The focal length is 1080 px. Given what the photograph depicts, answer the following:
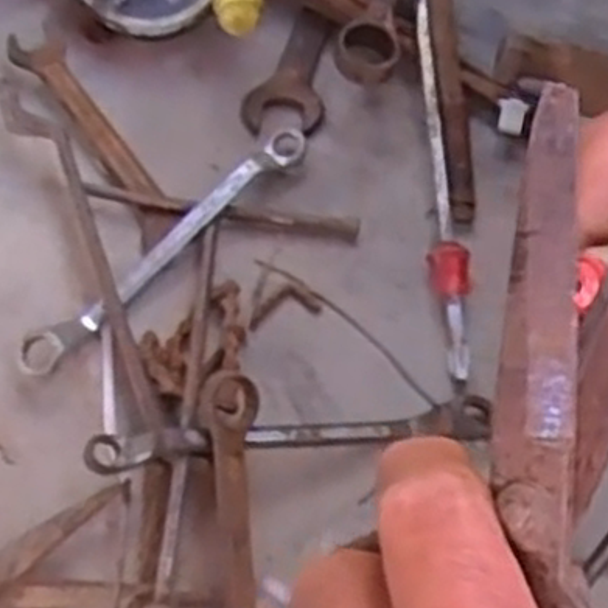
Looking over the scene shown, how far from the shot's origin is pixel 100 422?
62.8 cm

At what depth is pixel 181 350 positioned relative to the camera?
25.13 inches

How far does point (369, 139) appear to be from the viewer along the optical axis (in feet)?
2.33

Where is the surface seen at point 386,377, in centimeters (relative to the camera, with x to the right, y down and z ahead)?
(4.8, 4.2, 64.0)

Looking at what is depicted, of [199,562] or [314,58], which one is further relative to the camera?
[314,58]

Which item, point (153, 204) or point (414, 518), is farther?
point (153, 204)

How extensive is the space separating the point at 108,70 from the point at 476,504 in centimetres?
56.1

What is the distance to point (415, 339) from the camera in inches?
25.52

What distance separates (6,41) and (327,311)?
11.18 inches

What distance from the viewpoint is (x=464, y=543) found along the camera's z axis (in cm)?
20.4

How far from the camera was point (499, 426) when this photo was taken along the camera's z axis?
21.6 centimetres

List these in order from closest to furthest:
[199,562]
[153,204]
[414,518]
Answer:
1. [414,518]
2. [199,562]
3. [153,204]

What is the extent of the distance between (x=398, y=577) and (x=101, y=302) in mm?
451

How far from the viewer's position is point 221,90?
0.72 m

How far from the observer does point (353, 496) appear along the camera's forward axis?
615 mm

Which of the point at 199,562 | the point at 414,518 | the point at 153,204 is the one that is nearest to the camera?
the point at 414,518

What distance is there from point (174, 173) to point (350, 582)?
49.3 centimetres

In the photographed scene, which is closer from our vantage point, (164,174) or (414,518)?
(414,518)

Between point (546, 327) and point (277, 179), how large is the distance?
1.614 ft

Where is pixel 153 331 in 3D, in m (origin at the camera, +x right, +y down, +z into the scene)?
(-0.089, 0.016, 0.641)

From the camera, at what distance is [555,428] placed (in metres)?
0.21

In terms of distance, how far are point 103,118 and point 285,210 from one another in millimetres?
134

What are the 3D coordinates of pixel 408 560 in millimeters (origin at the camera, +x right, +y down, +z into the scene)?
(19, 48, 207)
